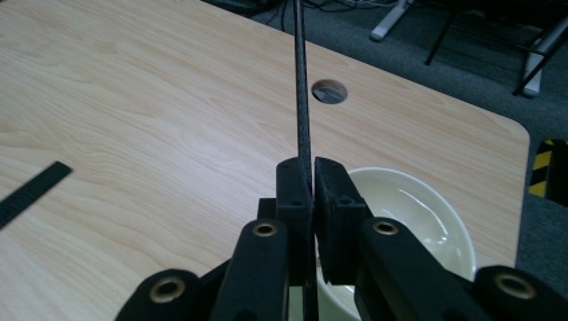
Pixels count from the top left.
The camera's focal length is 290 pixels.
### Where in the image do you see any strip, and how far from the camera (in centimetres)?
(31, 191), 28.8 cm

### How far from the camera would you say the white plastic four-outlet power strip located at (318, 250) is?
I don't see the white plastic four-outlet power strip anywhere in the frame.

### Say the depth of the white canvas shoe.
I'd need a view that shows the white canvas shoe, and this one doesn't.

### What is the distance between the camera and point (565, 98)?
~134.7 cm

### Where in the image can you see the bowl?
(414, 206)

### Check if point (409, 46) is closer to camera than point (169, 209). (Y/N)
N

